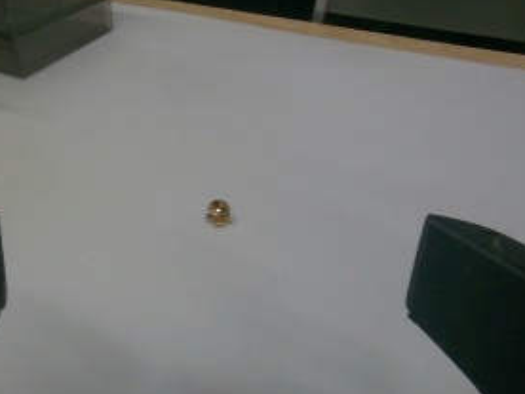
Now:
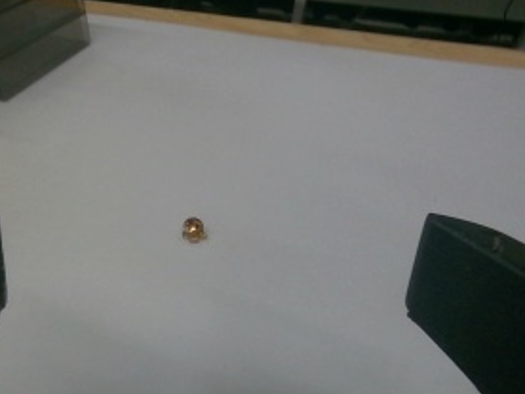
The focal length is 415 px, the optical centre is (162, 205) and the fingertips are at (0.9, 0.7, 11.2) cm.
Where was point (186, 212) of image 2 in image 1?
[209, 195]
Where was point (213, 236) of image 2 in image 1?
[239, 222]
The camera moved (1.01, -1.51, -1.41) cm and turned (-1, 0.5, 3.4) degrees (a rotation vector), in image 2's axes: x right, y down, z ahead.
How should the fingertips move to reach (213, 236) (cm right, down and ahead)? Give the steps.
Match in image 1: (239, 222)
Lens distortion: small
Corrected for the turn = (239, 222) rotated by (1, -0.5, -3.4) degrees = (236, 210)
Parallax in y = 210 - 236 = -26 px
Pixels from centre = 210 - 205 = 5 px
Depth = (focal length * move down - pixels from centre * move ahead) / parallax = (415 * (-1.51) - 5 * (-1.41)) / (-26) = (-626.65 - (-7.05)) / (-26) = -619.6 / (-26) = 23.8 cm
Right of the camera = (x - centre x) * depth / focal length = (213 - 162) * 23.8 / 415 = 2.9 cm
Down from the camera = (y - centre y) * depth / focal length = (236 - 205) * 23.8 / 415 = 1.8 cm
From the fingertips = (right, down, depth) - fingertips = (2.9, 1.8, 23.8) - (0.9, 0.7, 11.2) = (2.0, 1.1, 12.6) cm
Between the fingers? no
